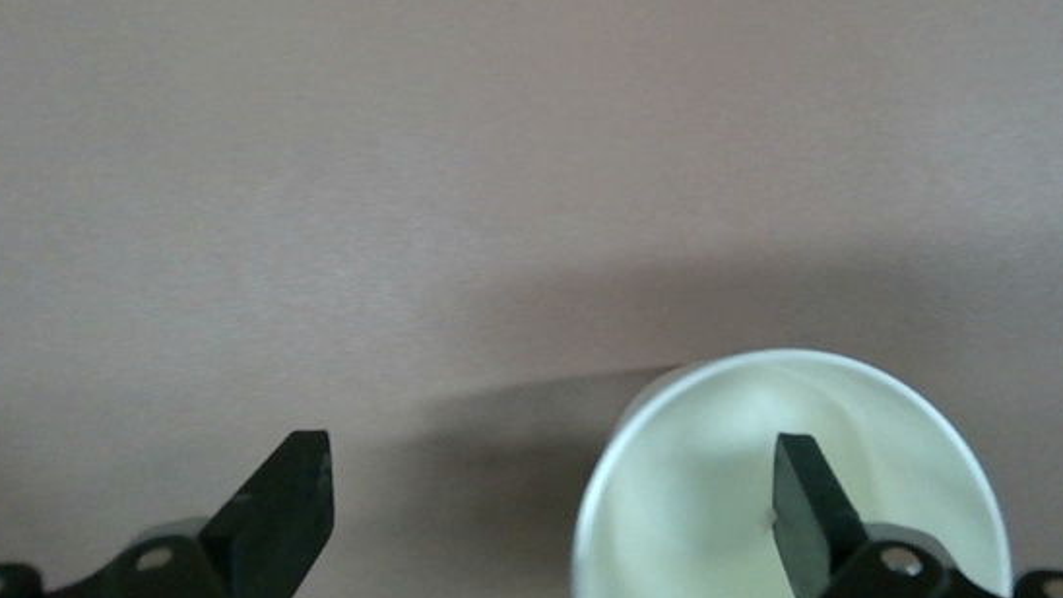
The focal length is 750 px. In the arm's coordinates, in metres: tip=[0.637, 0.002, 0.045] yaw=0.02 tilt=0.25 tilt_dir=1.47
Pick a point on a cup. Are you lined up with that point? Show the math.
Cup: pixel (677, 565)
Going straight down, the gripper lands at: (558, 439)
Gap right in the image: about 0.031 m
Gap up in the image: about -0.030 m
Image right, in the arm's axes = (cos(yaw), sin(yaw)) = (cos(0.02), sin(0.02)) = (1.000, 0.020)
Image up, in the arm's axes = (-sin(yaw), cos(yaw)) = (-0.020, 1.000)
Move = gap right * image right + gap up * image up = 0.031 * (1.000, 0.020) + (-0.030) * (-0.020, 1.000) = (0.032, -0.029) m
New position = tip + move = (0.637, 0.002) + (0.032, -0.029) = (0.669, -0.027) m
Distance to move = sqrt(0.032^2 + (-0.029)^2) = 0.043 m
Lined up (within 0.02 m)? 0.043 >= 0.02, so no
